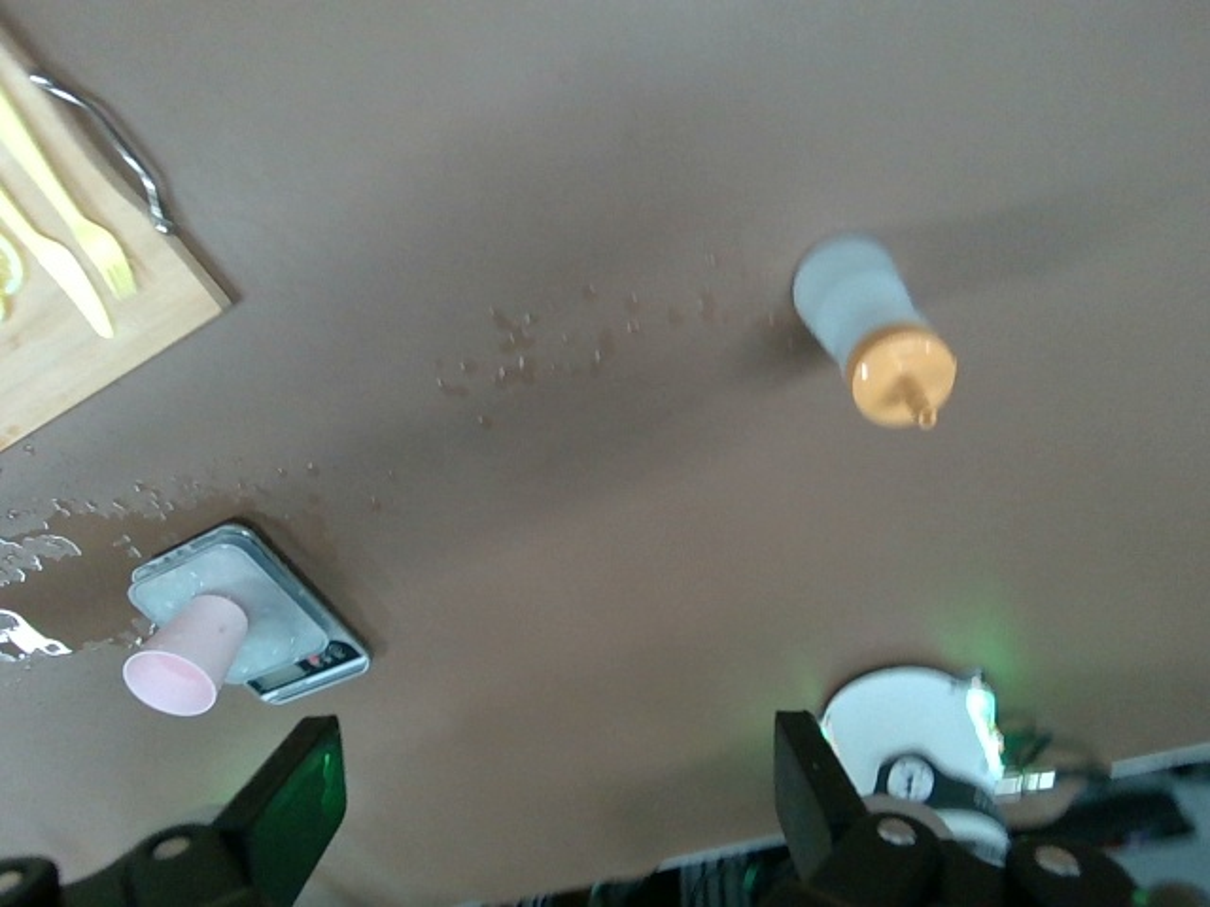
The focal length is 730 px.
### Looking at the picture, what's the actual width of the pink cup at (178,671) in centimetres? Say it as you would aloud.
Seven centimetres.

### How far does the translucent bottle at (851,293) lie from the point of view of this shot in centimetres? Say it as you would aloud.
Forty-four centimetres.

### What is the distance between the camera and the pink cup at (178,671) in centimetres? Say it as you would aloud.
Sixty centimetres.

